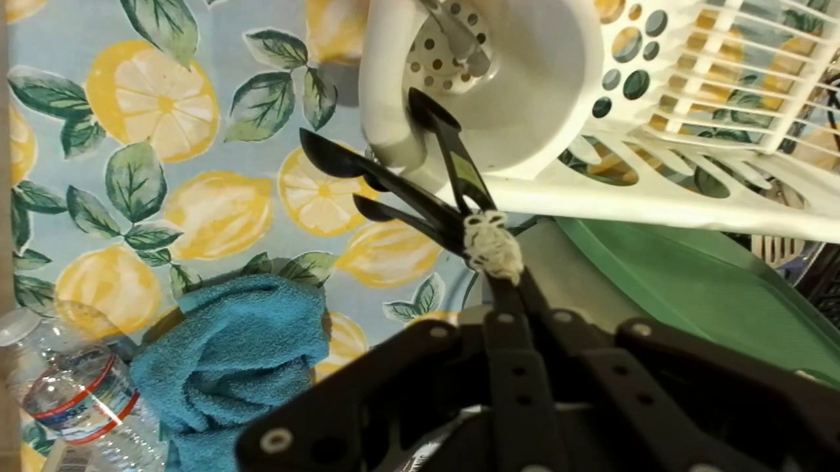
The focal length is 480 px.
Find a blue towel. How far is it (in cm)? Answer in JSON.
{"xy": [226, 366], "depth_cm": 36.7}
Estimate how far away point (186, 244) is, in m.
0.359
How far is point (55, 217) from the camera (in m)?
0.328
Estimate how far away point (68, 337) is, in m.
0.353
